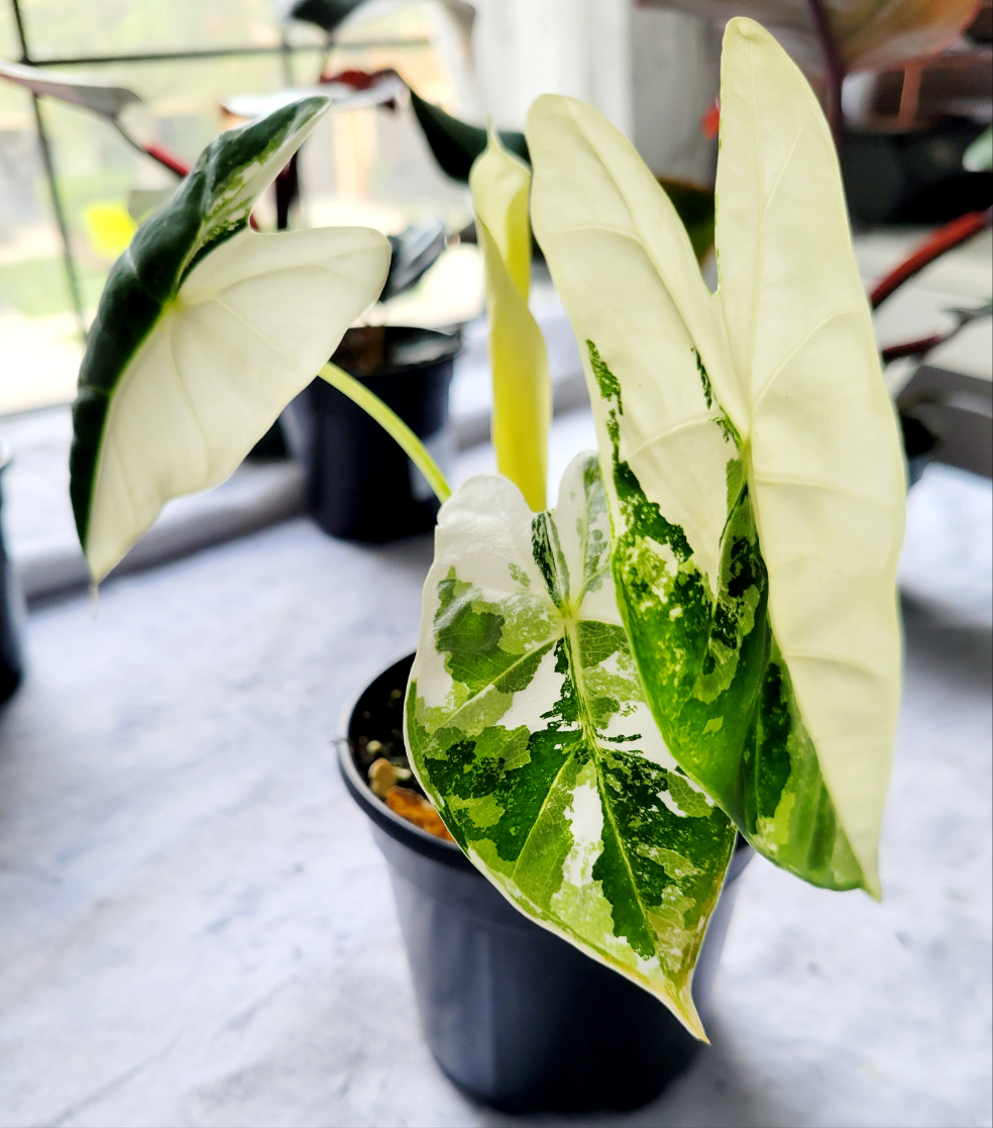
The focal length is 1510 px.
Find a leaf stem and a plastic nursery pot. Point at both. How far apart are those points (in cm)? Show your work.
Leaf stem: at (389, 425), depth ≈ 39.8 cm
Plastic nursery pot: at (514, 966), depth ≈ 40.3 cm
Difference in the image plane ≈ 14.8 cm
Depth difference = 40.3 - 39.8 = 0.5 cm
Distance = sqrt(difference in the image plane^2 + depth difference^2) = sqrt(14.8^2 + 0.5^2) = 14.8 cm
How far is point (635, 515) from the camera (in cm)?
29.2
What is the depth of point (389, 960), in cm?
50.4
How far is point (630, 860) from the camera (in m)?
0.313
